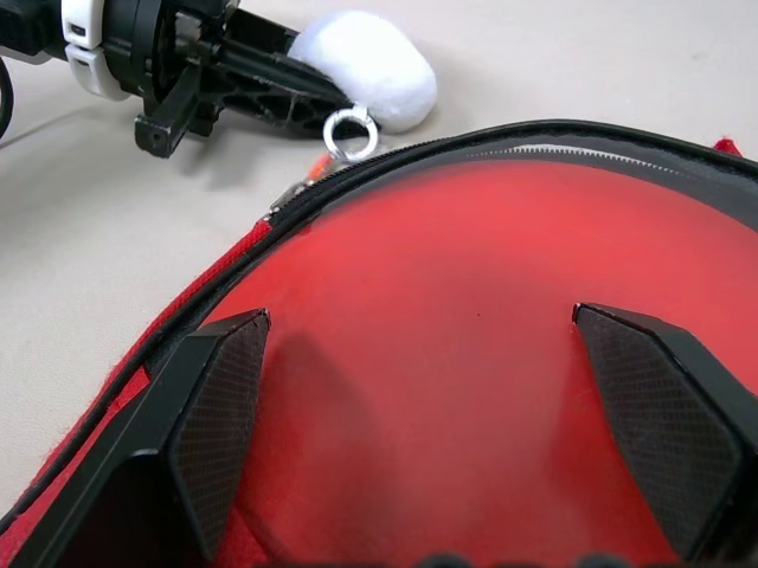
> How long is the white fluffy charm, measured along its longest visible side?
2.4 inches
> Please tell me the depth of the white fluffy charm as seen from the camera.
7.3 inches
